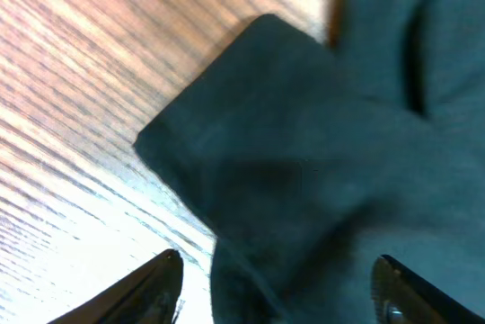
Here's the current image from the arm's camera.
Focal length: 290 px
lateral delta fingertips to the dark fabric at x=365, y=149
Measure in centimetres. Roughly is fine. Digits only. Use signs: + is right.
+4
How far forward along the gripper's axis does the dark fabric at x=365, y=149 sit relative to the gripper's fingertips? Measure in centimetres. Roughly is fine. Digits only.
5
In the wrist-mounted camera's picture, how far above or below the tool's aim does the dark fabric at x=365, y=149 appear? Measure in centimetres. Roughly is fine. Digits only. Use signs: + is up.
+2
